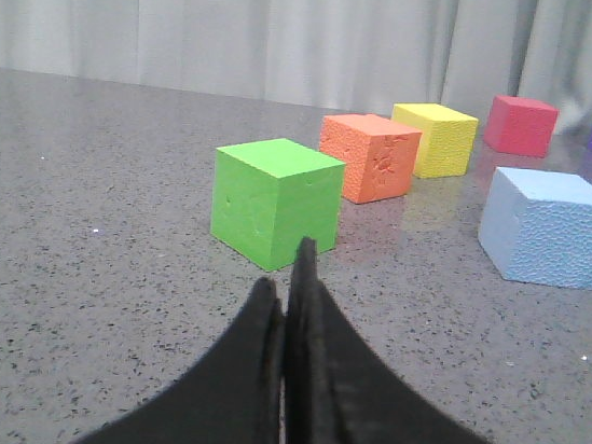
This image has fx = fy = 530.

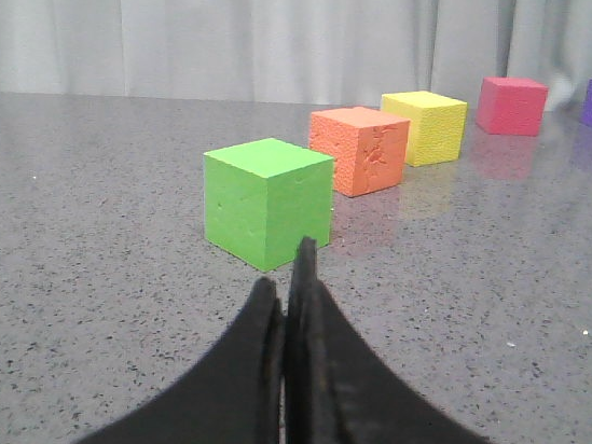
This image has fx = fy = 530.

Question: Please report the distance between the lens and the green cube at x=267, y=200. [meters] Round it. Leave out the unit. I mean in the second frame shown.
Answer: 0.30

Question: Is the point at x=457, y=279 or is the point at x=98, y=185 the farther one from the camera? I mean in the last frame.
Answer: point at x=98, y=185

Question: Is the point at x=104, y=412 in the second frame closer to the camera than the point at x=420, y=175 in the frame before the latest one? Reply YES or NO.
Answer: YES

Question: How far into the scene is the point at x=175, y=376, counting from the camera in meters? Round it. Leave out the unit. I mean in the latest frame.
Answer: 0.24

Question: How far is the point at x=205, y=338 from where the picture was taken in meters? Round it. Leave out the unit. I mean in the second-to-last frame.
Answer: 0.26

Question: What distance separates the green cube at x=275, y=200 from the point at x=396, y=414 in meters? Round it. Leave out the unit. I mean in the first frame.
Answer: 0.24

